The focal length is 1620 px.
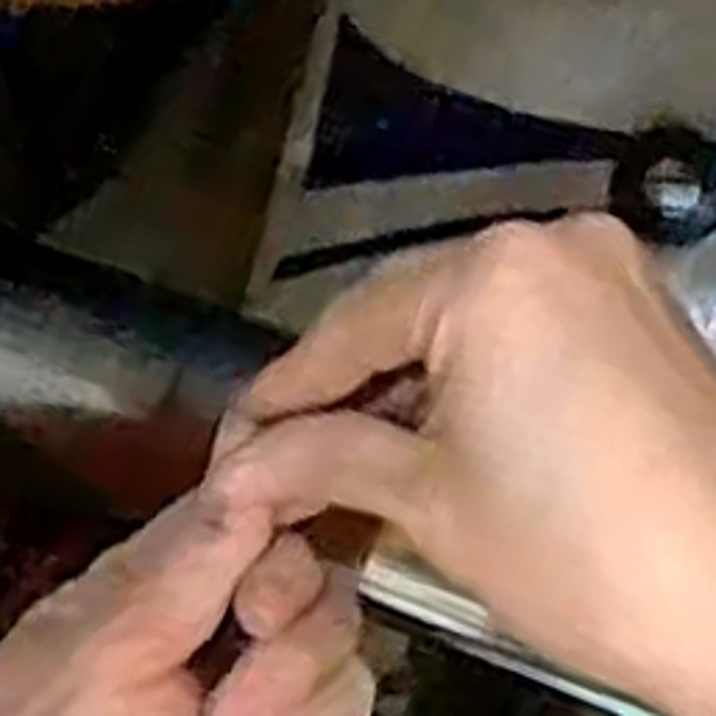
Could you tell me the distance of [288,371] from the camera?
1.099 feet

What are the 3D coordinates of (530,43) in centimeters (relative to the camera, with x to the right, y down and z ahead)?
(11.1, -20.1, 102.0)

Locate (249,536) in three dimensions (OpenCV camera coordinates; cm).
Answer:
(-2.2, 3.6, 34.1)

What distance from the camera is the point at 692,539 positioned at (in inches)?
11.04

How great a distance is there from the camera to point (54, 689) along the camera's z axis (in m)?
0.319

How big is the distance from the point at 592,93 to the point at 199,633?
757 millimetres

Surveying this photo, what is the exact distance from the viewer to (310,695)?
33.9 centimetres

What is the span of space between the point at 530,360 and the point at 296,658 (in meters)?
0.092

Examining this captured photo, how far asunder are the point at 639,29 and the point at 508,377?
0.769 meters

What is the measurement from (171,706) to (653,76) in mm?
770

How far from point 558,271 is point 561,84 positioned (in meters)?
0.767

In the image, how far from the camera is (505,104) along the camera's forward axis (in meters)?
1.045

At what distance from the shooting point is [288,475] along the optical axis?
1.099 ft

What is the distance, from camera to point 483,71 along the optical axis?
3.378 feet

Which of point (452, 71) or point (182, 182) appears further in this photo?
point (452, 71)

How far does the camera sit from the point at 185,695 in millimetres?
326

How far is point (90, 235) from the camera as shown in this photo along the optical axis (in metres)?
0.624

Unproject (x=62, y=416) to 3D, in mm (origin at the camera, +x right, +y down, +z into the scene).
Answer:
(-116, 22, 648)

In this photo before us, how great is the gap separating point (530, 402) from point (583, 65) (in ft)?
2.540
